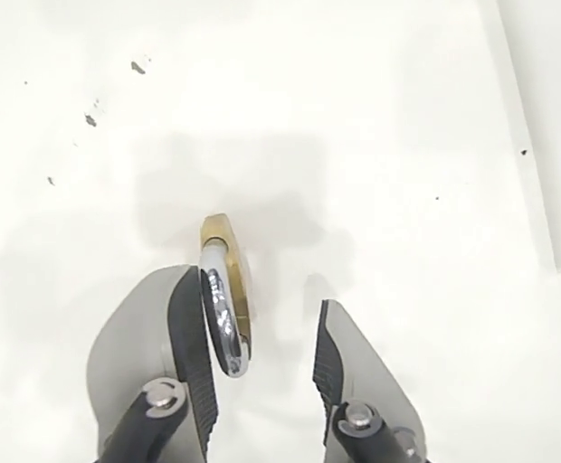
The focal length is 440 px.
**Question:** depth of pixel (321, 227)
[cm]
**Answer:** 17.1 cm

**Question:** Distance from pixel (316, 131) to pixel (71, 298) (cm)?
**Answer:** 11.3 cm

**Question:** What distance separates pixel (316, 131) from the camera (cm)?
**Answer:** 16.5 cm

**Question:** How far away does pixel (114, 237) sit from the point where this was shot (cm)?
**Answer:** 16.5 cm

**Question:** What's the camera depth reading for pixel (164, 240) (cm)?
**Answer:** 16.7 cm

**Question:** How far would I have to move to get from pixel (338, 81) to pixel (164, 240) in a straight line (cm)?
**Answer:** 8.5 cm

